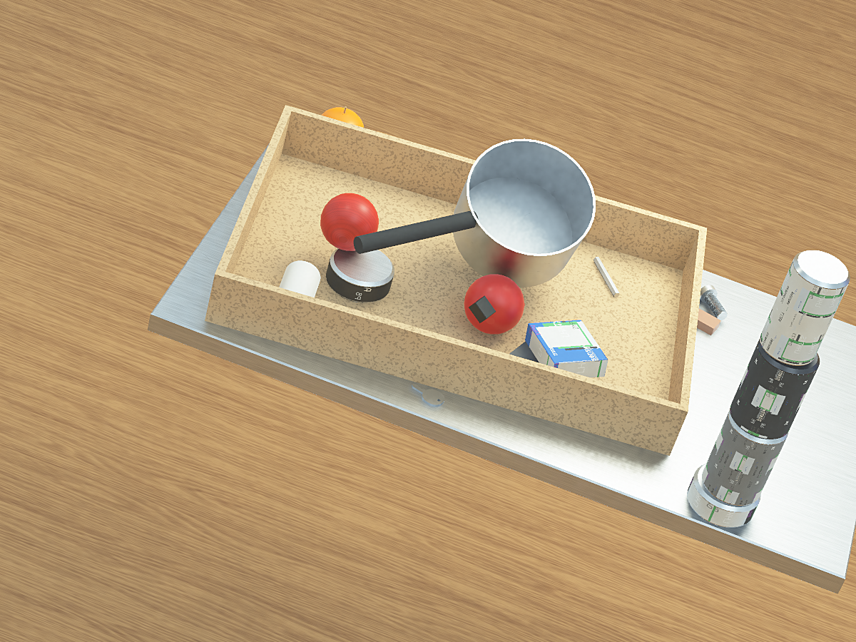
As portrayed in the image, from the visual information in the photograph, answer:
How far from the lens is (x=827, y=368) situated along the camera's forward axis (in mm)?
2827

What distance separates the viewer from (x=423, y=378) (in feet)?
8.542

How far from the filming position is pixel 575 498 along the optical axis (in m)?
3.521

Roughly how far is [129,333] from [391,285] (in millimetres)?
959

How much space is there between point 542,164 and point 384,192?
250 millimetres

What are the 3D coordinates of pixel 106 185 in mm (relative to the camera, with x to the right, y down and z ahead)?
(-592, -250, 3881)

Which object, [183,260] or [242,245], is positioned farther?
[183,260]

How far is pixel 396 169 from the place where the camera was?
113.97 inches

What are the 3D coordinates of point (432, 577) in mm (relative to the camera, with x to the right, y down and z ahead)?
(7, 402, 3305)

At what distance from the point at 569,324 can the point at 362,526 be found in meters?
0.807

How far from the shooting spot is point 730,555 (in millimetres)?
3503

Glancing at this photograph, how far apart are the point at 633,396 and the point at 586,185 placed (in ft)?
1.020

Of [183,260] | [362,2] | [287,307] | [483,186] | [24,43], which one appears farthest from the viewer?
[362,2]

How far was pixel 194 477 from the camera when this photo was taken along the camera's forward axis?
335.2 cm

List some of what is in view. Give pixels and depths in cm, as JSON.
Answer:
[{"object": "bolt", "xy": [712, 302], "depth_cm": 285.4}]

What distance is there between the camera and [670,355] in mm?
2764

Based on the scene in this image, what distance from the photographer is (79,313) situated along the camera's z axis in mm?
3590

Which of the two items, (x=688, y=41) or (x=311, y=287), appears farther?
(x=688, y=41)
